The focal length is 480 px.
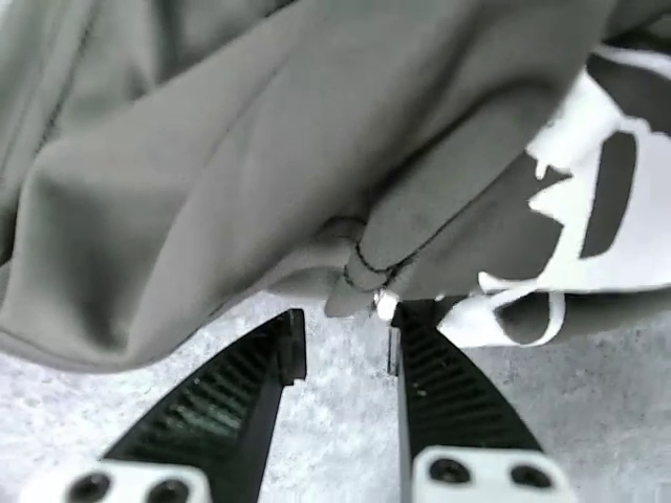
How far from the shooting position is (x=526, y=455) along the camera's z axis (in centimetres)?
8.7

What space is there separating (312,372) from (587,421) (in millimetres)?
112

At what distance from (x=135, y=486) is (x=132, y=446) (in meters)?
0.014

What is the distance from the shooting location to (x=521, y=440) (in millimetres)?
92

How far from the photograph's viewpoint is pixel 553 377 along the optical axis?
0.184 m

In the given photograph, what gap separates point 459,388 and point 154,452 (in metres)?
0.066

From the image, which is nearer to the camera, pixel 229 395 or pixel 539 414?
pixel 229 395

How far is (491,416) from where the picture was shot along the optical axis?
0.326 feet

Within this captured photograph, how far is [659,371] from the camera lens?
0.590 feet

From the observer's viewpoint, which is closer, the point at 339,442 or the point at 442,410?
the point at 442,410

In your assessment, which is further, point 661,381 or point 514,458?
point 661,381

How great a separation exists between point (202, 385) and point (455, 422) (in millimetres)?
57

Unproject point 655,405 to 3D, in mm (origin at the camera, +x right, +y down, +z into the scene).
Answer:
(131, 62, 186)

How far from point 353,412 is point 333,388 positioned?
1.4cm

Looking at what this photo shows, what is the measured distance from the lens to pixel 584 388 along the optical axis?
7.30 inches

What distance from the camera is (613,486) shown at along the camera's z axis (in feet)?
0.686

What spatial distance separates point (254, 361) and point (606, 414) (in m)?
0.152

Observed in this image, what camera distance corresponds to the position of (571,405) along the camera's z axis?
0.189 m

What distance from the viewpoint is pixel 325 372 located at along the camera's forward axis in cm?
18.7

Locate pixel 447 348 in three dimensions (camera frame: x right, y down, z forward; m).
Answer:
(0.033, 0.027, 0.126)

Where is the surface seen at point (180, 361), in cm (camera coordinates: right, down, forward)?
(-5.6, 4.6, 19.1)
